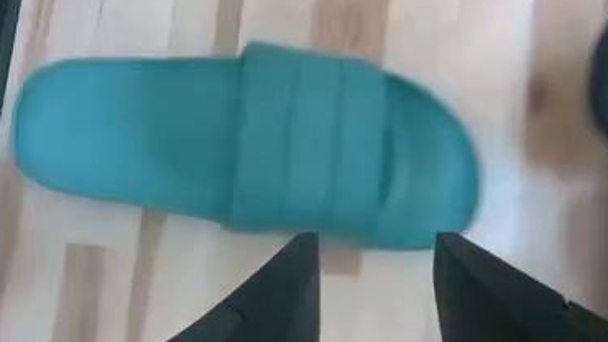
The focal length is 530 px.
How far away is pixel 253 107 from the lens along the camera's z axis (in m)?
0.260

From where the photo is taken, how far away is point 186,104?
0.989 ft

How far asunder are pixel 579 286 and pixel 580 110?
0.106 meters

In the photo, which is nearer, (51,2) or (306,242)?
(306,242)

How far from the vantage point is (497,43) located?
12.73 inches

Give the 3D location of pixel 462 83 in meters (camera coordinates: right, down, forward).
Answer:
(0.098, -0.054, 0.322)

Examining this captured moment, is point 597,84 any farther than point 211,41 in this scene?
No

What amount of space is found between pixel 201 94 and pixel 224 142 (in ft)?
0.103

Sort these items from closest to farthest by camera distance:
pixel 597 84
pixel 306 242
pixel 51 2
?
pixel 306 242 → pixel 597 84 → pixel 51 2

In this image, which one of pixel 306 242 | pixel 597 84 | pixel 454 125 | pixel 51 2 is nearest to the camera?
pixel 306 242

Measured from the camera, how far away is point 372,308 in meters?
0.311

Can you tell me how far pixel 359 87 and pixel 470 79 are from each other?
8.9 centimetres

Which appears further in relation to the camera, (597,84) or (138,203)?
(138,203)

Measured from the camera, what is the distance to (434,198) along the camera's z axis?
290 millimetres

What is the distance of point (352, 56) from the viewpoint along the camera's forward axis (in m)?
0.327

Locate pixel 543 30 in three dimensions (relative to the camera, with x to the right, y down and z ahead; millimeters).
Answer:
(150, -88, 322)

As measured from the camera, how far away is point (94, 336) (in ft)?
1.047

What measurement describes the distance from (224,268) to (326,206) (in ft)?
0.289

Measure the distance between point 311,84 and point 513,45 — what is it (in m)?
0.142

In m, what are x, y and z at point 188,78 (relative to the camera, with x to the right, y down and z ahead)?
(-0.066, -0.053, 0.303)

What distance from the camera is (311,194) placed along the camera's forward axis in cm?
26.4

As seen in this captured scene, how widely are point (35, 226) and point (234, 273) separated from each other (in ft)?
0.411

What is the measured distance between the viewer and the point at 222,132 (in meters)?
0.294
